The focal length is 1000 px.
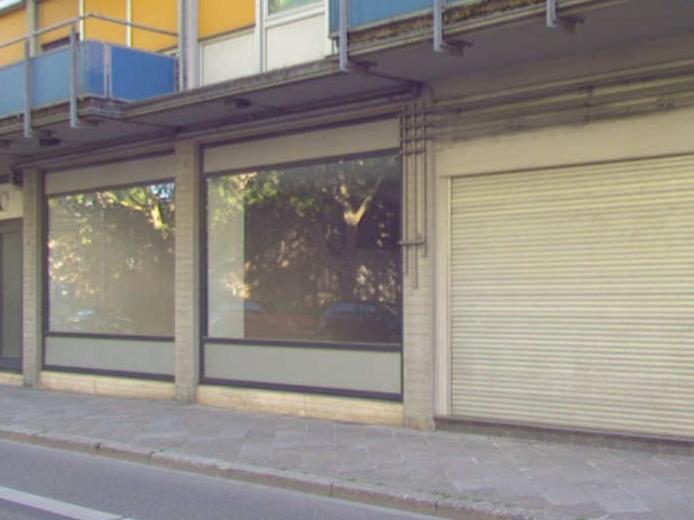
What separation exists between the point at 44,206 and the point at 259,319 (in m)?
4.88

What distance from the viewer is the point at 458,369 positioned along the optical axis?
33.7 feet

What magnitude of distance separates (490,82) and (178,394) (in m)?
6.05

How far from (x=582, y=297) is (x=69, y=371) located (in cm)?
879

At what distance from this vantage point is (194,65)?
43.8ft

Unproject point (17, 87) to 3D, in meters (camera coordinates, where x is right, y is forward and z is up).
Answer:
(-4.39, 13.64, 2.24)

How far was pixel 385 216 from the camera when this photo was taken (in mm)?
21935

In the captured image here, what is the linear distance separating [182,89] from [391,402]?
515cm

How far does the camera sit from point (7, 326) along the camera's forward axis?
1666 centimetres

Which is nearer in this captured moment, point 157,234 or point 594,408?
point 594,408

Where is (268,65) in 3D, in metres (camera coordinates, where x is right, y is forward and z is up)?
(-0.94, 12.39, 2.31)

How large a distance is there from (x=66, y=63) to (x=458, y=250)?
5.74 m

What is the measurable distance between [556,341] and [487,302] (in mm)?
880

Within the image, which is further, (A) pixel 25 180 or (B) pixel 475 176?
(A) pixel 25 180

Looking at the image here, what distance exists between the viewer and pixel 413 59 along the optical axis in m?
9.41

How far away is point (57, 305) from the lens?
53.0 feet

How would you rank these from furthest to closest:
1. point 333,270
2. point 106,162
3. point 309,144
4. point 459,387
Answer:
point 333,270
point 106,162
point 309,144
point 459,387

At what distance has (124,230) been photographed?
17122 mm

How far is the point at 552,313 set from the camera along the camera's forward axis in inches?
374

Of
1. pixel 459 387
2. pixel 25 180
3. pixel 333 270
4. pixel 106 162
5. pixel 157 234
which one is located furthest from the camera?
pixel 333 270

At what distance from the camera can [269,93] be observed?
1098 cm

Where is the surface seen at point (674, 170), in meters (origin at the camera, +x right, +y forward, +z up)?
(2.87, 8.68, 0.76)
